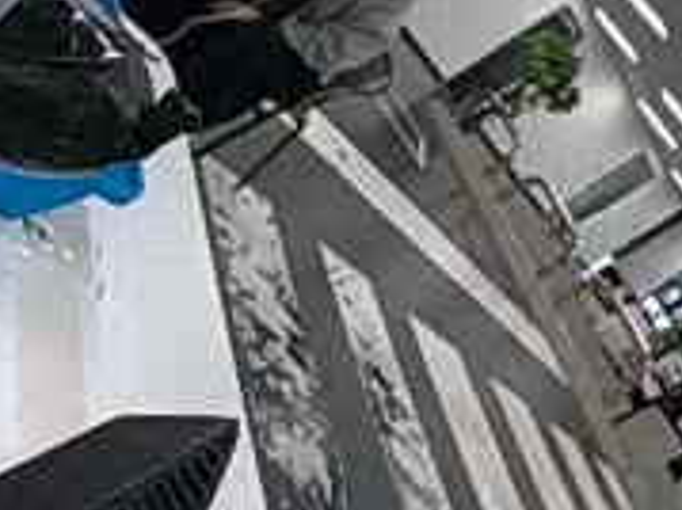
- Looking at this photo, what's the depth of the spot at (474, 264)?
[A] 22.15 m
[B] 3.41 m
[C] 6.36 m
[D] 11.87 m
- C
- the depth at the spot at (619, 51)?
[A] 16.27 m
[B] 35.28 m
[C] 76.48 m
[D] 7.51 m
- D
- How much is the distance from the spot at (619, 51) to the spot at (474, 264)?
[A] 2.84 m
[B] 5.44 m
- A
- how much farther is the spot at (462, 310) compared to the spot at (169, 310)
[A] 4.41 m
[B] 8.47 m
- A
